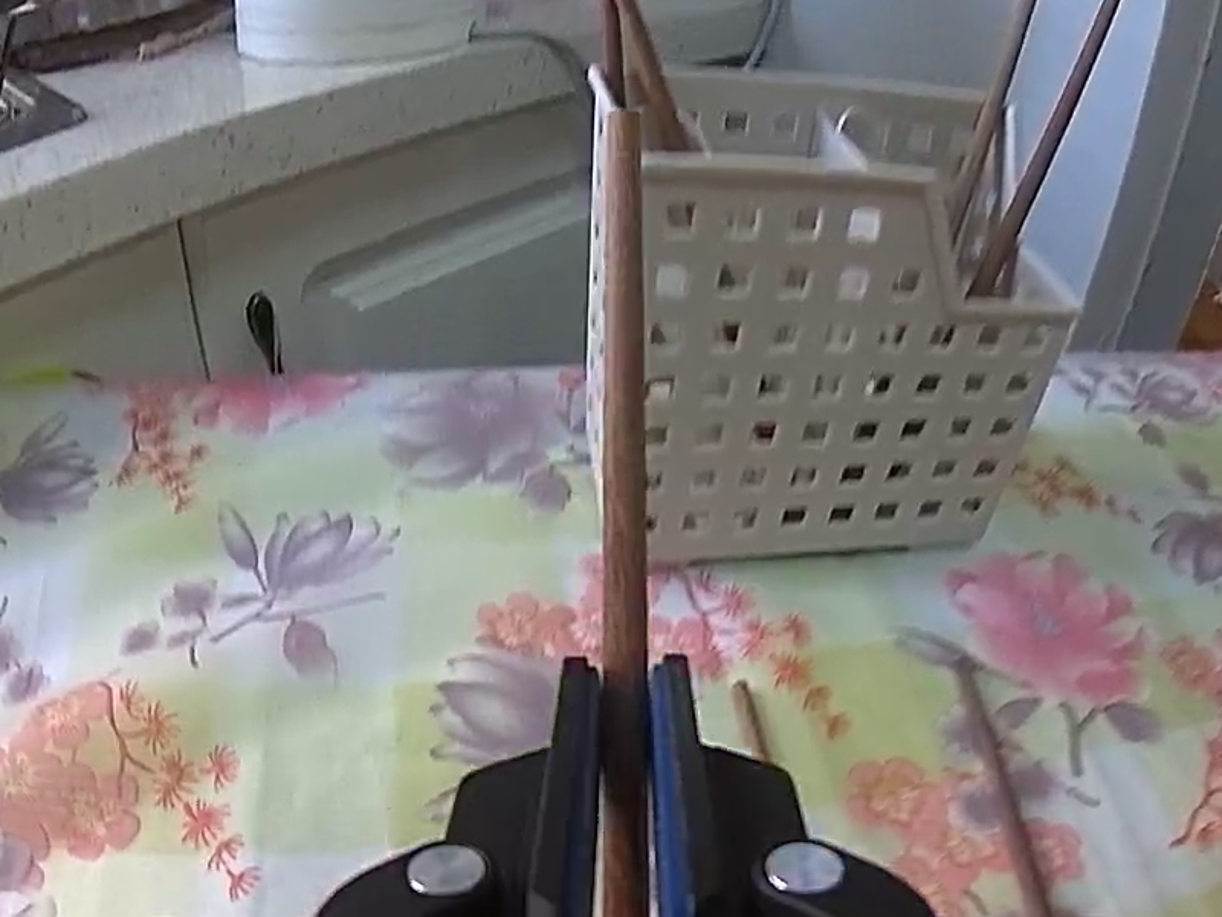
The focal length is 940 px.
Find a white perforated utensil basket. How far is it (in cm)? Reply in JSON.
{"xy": [828, 393], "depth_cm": 28.1}
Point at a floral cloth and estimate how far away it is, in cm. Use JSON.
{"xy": [133, 654], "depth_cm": 27.0}
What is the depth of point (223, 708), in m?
0.259
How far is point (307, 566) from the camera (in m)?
0.308
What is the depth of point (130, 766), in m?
0.240
